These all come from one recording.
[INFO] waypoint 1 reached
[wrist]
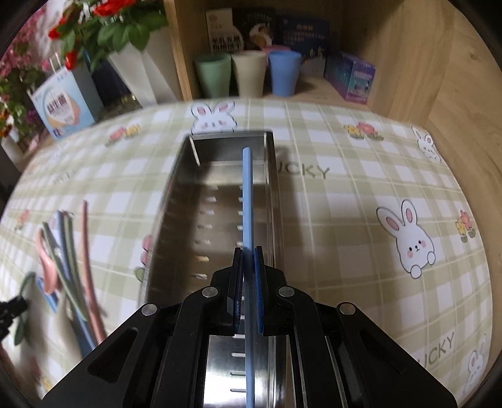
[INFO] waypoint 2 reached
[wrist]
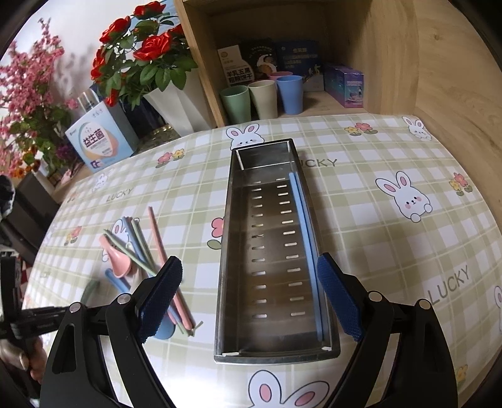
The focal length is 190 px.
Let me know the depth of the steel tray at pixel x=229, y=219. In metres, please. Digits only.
0.21

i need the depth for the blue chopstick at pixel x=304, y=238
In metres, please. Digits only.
0.21

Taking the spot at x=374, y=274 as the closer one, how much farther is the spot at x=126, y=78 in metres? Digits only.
0.12

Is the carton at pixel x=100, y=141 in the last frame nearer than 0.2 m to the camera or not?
no

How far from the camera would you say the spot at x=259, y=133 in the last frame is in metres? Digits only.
0.39

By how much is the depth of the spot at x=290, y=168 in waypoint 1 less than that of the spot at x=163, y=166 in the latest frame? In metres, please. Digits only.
0.18

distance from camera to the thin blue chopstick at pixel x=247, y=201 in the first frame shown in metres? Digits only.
0.13

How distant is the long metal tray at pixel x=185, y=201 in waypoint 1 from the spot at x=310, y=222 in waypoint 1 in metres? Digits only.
0.12

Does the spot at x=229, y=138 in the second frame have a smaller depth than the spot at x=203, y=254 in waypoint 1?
no

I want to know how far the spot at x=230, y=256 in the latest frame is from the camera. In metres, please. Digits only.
0.19

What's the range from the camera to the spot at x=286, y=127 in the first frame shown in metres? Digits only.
0.27

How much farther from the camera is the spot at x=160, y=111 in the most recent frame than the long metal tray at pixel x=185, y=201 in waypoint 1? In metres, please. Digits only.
0.24

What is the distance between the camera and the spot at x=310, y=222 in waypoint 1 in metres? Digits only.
0.18

